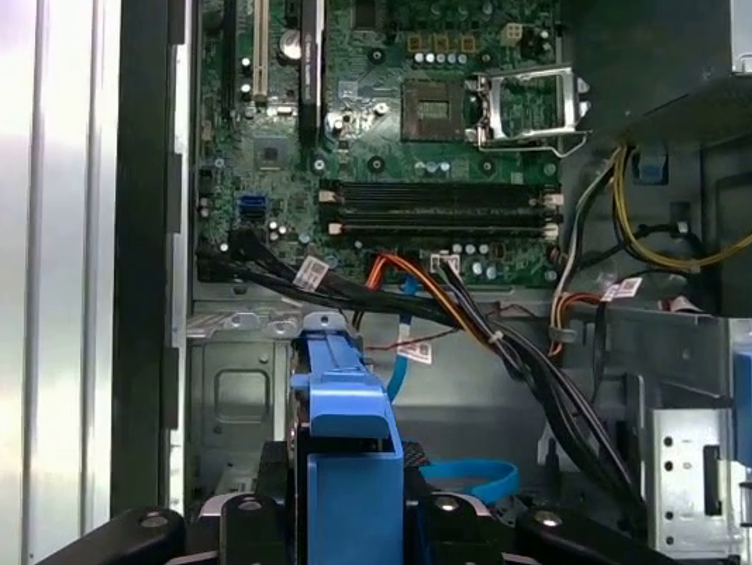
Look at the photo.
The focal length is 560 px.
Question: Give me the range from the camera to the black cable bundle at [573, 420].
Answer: Roughly 277 mm.

